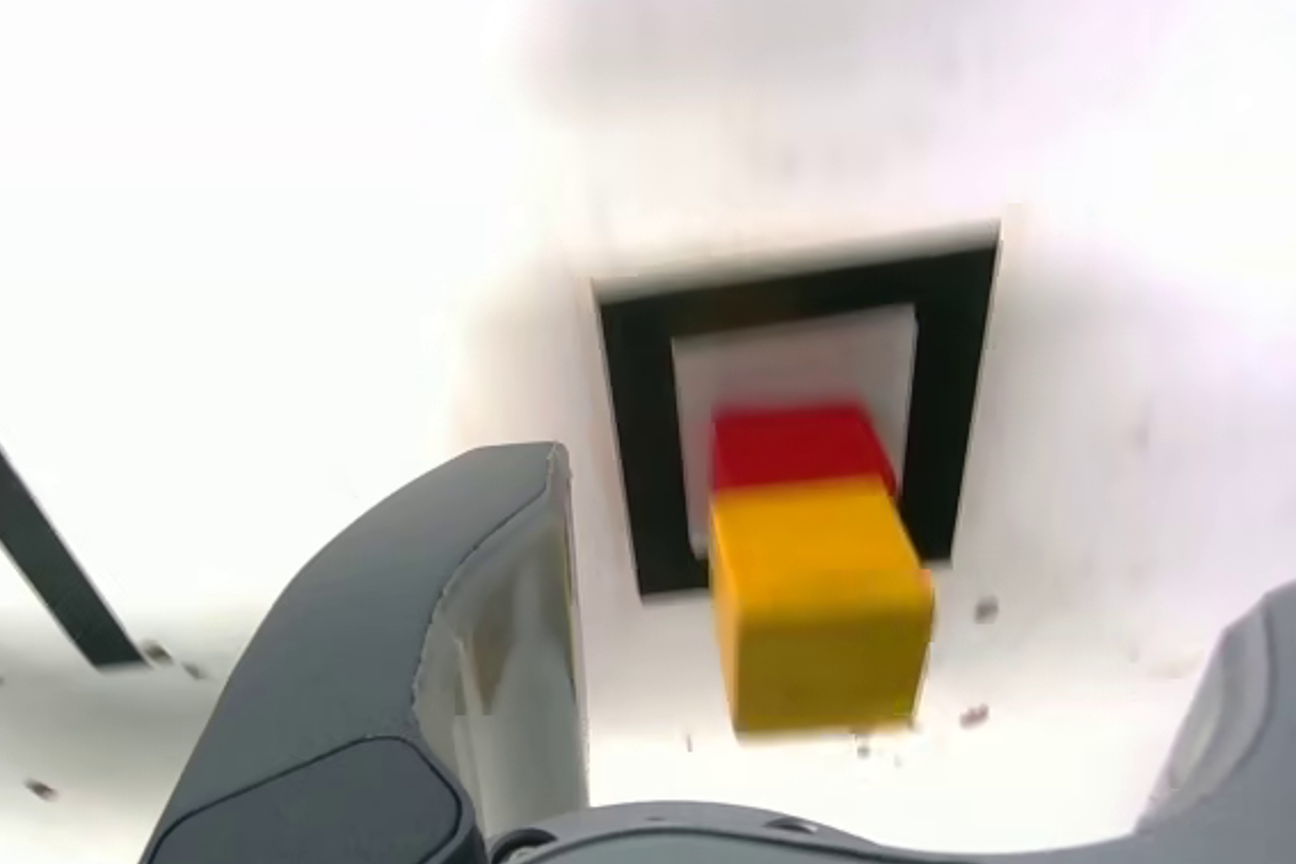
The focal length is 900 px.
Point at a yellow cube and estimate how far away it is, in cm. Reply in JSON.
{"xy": [821, 588], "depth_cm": 18.3}
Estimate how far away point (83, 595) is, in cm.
28.3
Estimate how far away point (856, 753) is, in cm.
33.6
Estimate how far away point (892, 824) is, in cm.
36.5
